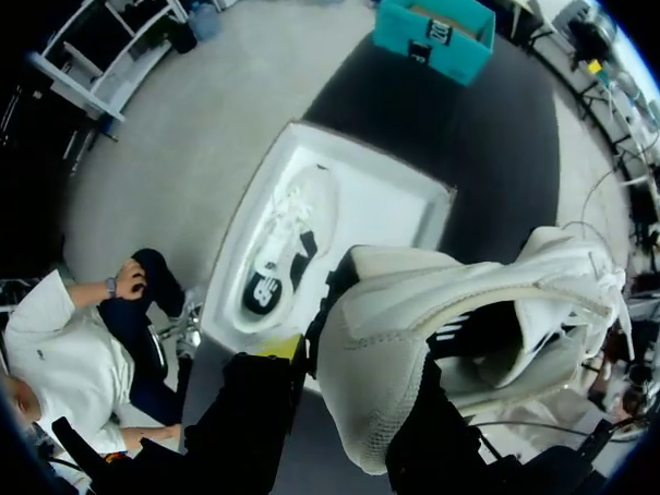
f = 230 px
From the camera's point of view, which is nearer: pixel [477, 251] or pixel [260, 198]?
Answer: pixel [260, 198]
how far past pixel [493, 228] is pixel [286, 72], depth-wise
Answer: 87.2 cm
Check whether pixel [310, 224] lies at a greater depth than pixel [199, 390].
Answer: no
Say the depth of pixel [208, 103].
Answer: 128.6 cm
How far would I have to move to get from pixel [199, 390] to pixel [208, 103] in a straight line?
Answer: 176.2 cm
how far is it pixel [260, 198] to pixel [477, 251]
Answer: 42.8 cm
